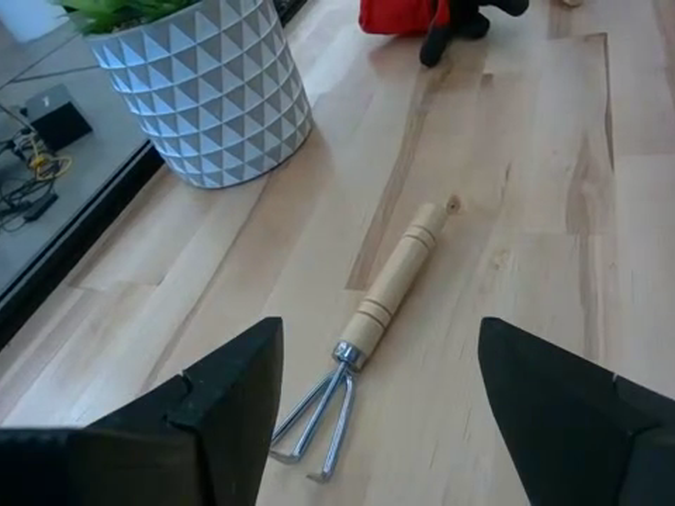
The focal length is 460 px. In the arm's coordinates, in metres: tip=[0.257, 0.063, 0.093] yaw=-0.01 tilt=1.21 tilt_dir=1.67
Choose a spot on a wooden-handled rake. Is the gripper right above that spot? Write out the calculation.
Wooden-handled rake: pixel (366, 331)
Spot straight below the gripper: (435, 491)
Error right in the image ≈ -0.021 m
Error up in the image ≈ 0.067 m
Image right, in the arm's axes = (cos(yaw), sin(yaw)) = (cos(-0.01), sin(-0.01)) = (1.000, -0.010)
Image up, in the arm's axes = (-sin(yaw), cos(yaw)) = (0.010, 1.000)
Move = error right × image right + error up × image up = -0.021 × (1.000, -0.010) + 0.067 × (0.010, 1.000) = (-0.020, 0.067) m
Target = tip + move = (0.257, 0.063) + (-0.020, 0.067) = (0.237, 0.130) m
Length of the move = √((-0.020)² + 0.067²) = 0.070 m
Lined up (within 0.02 m)? 0.070 ≥ 0.02, so no
